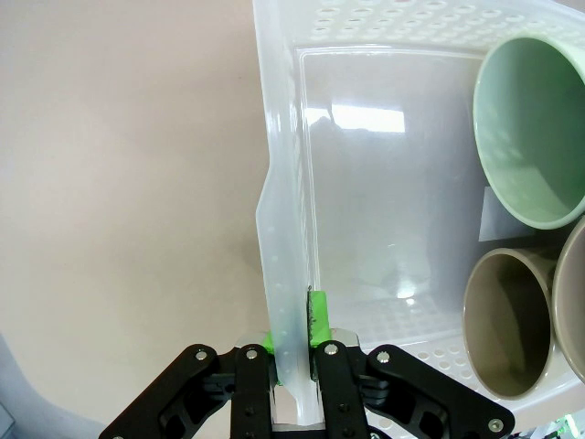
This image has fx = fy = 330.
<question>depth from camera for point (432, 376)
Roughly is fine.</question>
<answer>90 millimetres</answer>
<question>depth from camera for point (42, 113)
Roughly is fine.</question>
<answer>199 millimetres</answer>
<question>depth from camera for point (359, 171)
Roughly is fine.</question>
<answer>197 millimetres</answer>
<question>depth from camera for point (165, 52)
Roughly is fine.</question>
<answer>180 millimetres</answer>
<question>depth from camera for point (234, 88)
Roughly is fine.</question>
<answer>185 millimetres</answer>
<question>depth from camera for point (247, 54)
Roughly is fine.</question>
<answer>177 millimetres</answer>
